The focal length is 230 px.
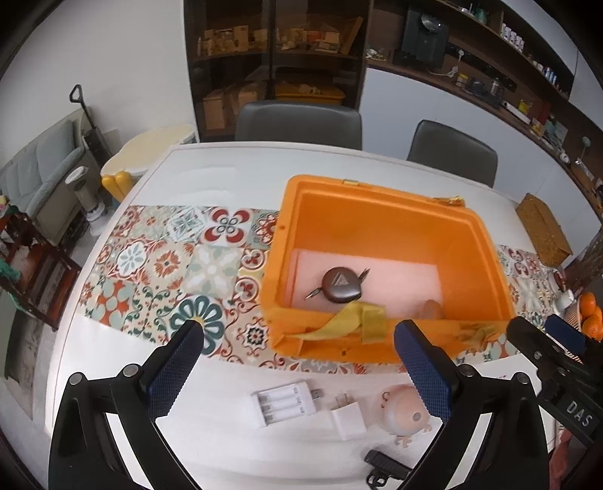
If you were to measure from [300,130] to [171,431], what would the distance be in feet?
2.47

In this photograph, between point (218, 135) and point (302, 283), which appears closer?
point (302, 283)

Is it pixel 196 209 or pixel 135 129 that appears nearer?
pixel 196 209

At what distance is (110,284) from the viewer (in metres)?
0.33

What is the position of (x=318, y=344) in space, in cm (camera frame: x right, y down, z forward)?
(2.6, 11.4, 28.6)

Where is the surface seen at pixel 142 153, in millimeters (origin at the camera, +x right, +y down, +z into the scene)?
(-955, -629, 1078)

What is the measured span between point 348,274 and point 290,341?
4.87 inches

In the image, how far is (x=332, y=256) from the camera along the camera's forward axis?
1.246 ft

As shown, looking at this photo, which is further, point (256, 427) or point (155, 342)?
point (155, 342)

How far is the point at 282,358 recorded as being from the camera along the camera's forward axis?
0.961ft

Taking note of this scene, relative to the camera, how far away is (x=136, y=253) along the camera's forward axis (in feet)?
1.24

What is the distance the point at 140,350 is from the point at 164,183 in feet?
1.37

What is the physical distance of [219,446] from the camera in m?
0.21

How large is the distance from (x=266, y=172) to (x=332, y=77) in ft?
3.95

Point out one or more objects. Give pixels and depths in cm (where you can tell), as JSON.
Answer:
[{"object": "black clip", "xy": [384, 466]}, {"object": "clear battery case", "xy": [285, 402]}, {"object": "pink octopus-shaped gadget", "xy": [405, 417], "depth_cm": 21.6}, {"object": "white plug adapter", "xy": [349, 418], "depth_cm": 22.8}, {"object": "patterned tile runner", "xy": [158, 264], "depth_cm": 36.6}, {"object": "white desk", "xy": [211, 166], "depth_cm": 54.7}]

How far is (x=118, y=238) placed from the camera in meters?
0.40

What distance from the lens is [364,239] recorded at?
346mm

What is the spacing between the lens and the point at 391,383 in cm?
27.3
